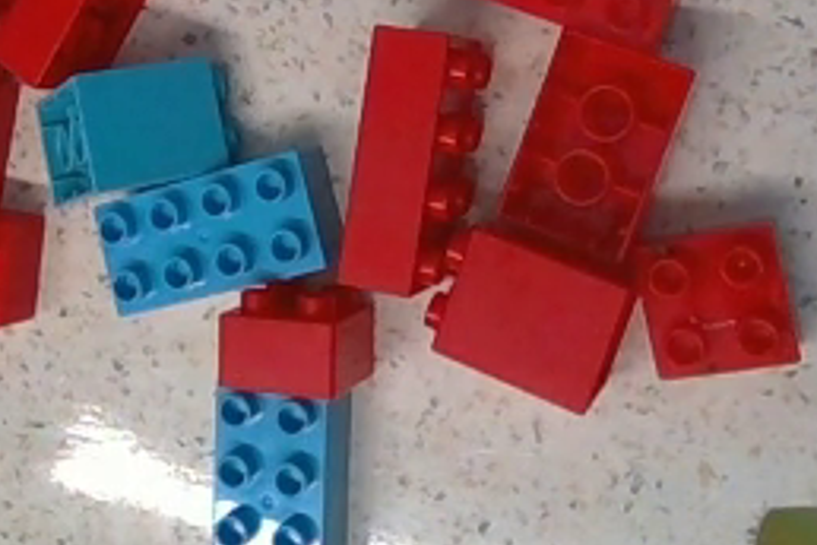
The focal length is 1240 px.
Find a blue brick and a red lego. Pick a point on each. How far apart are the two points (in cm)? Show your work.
Blue brick: at (286, 451), depth ≈ 32.3 cm
Red lego: at (425, 77), depth ≈ 29.5 cm
Offset across the image ≈ 10.2 cm
Depth offset = 32.3 - 29.5 = 2.8 cm
Straight-line distance = √(offset across the image² + depth offset²) = √(10.2² + 2.8²) = 10.6 cm
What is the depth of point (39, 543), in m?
0.37
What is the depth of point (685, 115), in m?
0.29
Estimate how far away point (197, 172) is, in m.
0.33
